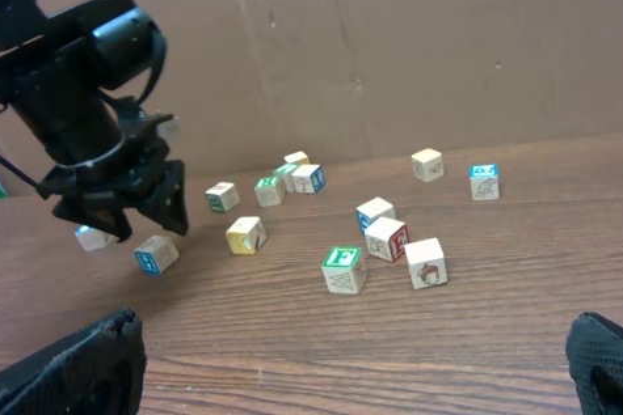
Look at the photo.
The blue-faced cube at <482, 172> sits 41 cm from the gripper's fingertips.
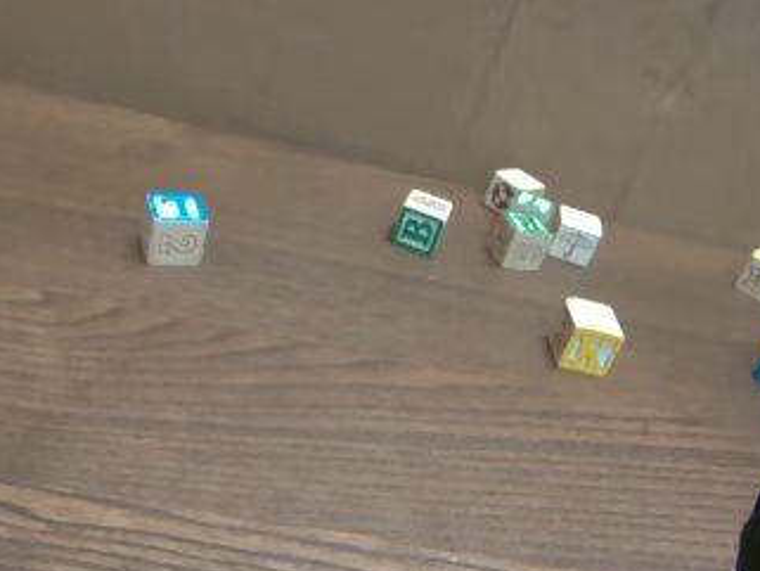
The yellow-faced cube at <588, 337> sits 37 cm from the gripper's fingertips.
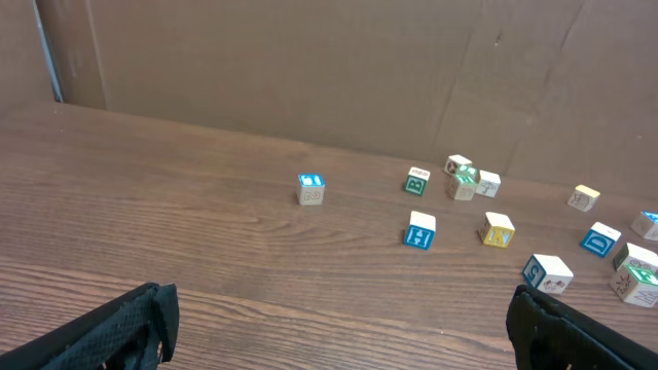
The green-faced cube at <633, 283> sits 43 cm from the gripper's fingertips.
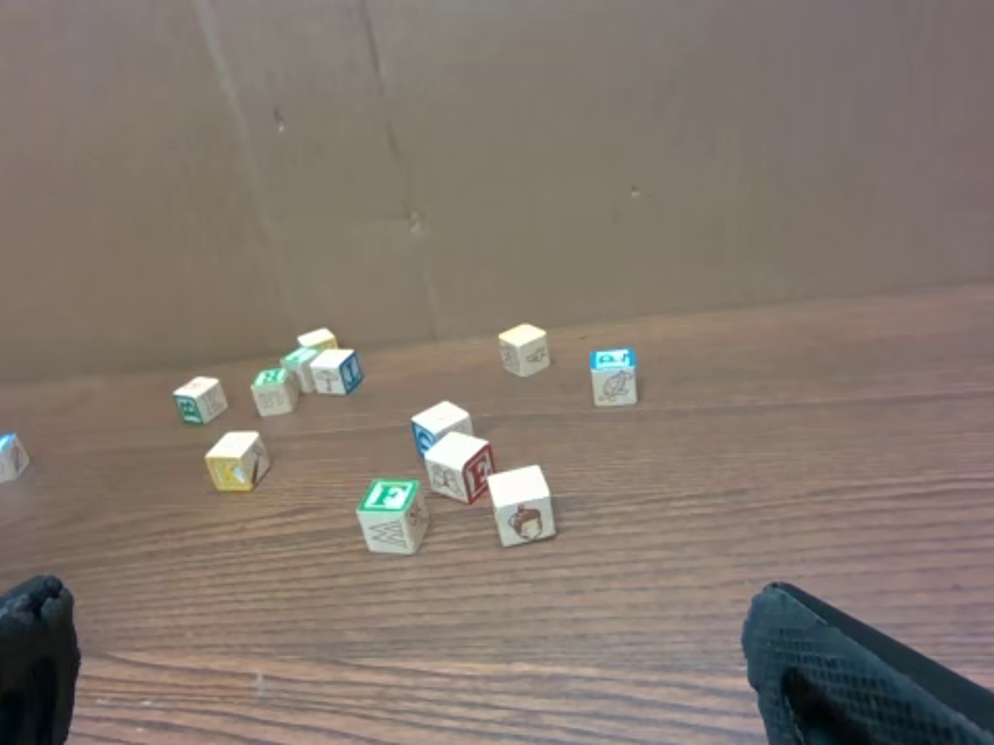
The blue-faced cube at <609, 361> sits 41 cm from the gripper's fingertips.
